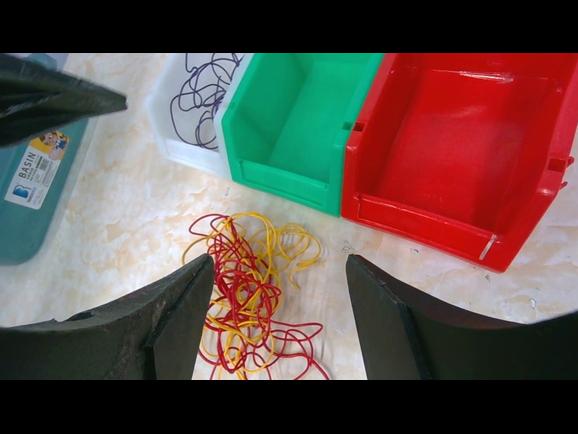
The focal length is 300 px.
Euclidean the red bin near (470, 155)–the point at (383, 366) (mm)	218
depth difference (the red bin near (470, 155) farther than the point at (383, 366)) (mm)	150
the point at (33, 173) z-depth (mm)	433
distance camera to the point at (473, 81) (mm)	261
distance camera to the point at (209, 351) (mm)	298
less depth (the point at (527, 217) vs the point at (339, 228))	point at (527, 217)
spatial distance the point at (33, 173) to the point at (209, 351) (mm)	385
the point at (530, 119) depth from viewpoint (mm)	235
